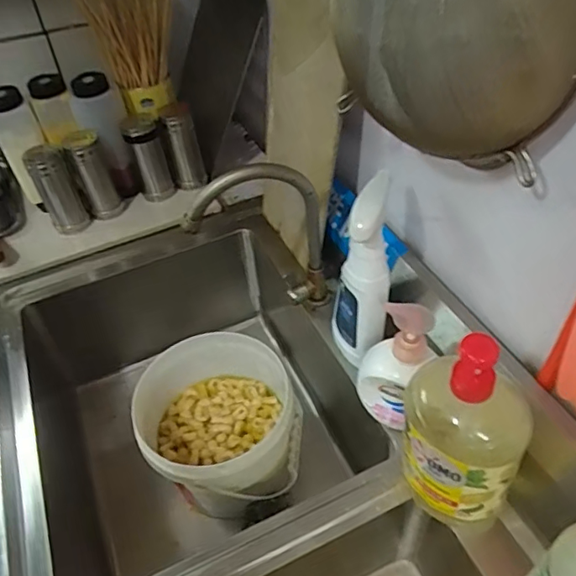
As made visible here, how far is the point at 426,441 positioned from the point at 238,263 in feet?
2.634

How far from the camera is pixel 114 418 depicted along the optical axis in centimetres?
119.2

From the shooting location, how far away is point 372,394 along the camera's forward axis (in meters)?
0.669

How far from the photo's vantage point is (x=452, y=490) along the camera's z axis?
52.7 cm

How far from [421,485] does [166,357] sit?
53.1 cm

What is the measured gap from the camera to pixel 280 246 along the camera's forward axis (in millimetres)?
1232

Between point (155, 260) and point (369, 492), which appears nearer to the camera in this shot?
point (369, 492)

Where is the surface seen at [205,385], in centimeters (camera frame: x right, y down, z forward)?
(-15.7, 18.6, 100.6)

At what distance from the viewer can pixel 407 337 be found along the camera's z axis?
2.009 feet

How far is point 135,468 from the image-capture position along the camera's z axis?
1187 millimetres

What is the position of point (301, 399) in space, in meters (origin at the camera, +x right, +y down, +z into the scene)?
(0.029, 0.231, 1.102)

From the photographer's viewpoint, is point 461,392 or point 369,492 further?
point 369,492

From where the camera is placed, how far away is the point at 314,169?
104.6 centimetres

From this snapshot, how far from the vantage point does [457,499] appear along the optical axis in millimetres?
536

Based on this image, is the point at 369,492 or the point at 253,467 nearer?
the point at 369,492

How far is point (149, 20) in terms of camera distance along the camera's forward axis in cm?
250.1

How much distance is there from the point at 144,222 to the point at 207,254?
7.93 inches

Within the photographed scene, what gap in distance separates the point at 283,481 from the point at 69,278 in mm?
642

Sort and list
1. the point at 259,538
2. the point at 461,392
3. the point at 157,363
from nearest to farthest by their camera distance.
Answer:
the point at 461,392 → the point at 259,538 → the point at 157,363

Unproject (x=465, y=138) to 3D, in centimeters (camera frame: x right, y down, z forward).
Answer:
(16.6, -14.0, 49.4)

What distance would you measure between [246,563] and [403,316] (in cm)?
32.8

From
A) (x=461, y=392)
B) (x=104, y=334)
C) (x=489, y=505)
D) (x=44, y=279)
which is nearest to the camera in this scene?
(x=461, y=392)

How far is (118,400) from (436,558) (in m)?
0.743
